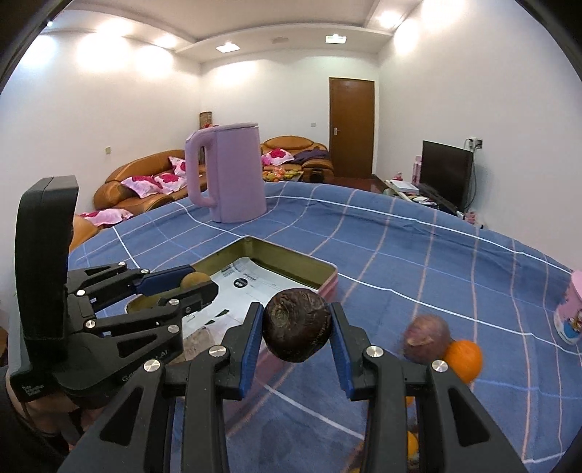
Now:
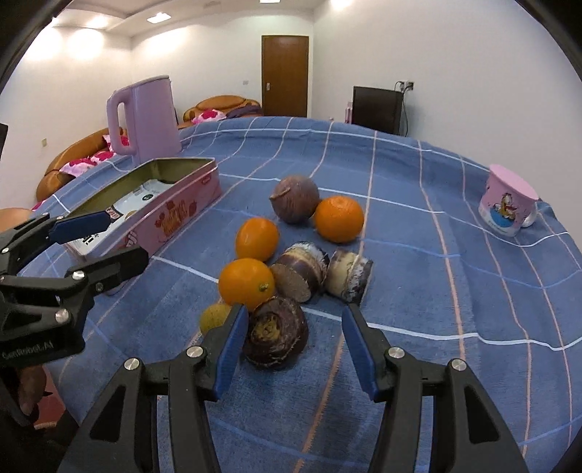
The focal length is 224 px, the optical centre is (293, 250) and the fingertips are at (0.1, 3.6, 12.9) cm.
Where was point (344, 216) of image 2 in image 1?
[470, 367]
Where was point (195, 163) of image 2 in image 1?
[308, 261]
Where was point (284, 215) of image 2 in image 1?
[416, 359]
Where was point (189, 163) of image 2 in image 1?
[301, 259]
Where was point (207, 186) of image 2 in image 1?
[327, 300]
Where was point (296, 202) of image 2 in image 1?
[433, 350]
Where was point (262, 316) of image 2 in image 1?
out of view
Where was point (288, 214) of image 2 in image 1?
[420, 359]
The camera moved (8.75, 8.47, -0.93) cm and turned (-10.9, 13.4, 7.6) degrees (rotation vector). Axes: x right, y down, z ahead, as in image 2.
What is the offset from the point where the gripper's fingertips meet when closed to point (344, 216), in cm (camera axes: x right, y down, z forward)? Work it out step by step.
In image 1: (470, 367)
Lens distortion: too large to triangulate
Depth ≈ 18.7 cm
Right of the camera = (x - centre x) · depth / focal length = (344 - 293) · 18.7 / 224 = 4.3 cm
Down from the camera = (y - centre y) · depth / focal length = (216 - 250) · 18.7 / 224 = -2.8 cm
Offset = (right, down, depth) - fingertips = (4.3, -2.8, 18.7) - (0.1, 3.6, 12.9) = (4.2, -6.4, 5.8) cm
If I closed now, would that point be between the fingertips? no
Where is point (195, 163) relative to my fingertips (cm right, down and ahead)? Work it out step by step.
In image 1: (308, 261)
Lens distortion: too large to triangulate
Depth ≈ 27.0 cm
Right of the camera ≈ -13.5 cm
Down from the camera ≈ -11.9 cm
Offset = (right, down, depth) - fingertips = (-13.5, -11.9, 27.0) - (0.1, 3.6, 12.9) = (-13.6, -15.5, 14.1) cm
If I closed now, would that point be between the fingertips? no
